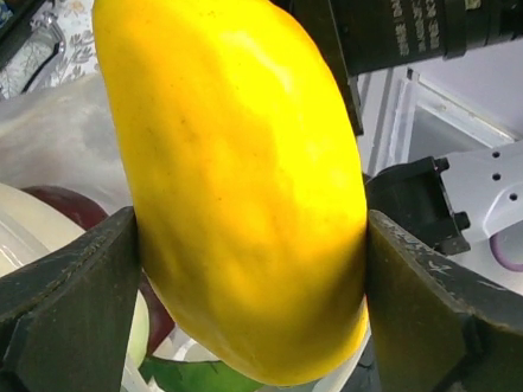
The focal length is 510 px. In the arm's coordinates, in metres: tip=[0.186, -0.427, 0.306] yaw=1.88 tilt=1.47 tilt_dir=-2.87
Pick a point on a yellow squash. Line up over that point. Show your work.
Yellow squash: at (229, 113)
Where the gripper would land: (251, 221)
Error right in the picture ≈ -0.022 m
Error up in the picture ≈ 0.003 m
Picture right, in the arm's axes = (cos(yaw), sin(yaw)) = (cos(1.88), sin(1.88)) = (-0.304, 0.953)
Picture up, in the arm's axes = (-sin(yaw), cos(yaw)) = (-0.953, -0.304)
Move = error right · picture right + error up · picture up = -0.022 · (-0.304, 0.953) + 0.003 · (-0.953, -0.304) = (0.004, -0.022) m
New position = tip + move = (0.186, -0.427) + (0.004, -0.022) = (0.190, -0.449) m
Distance to move = √(0.004² + (-0.022)²) = 0.022 m
Already lined up (within 0.02 m)? 0.022 ≥ 0.02, so no
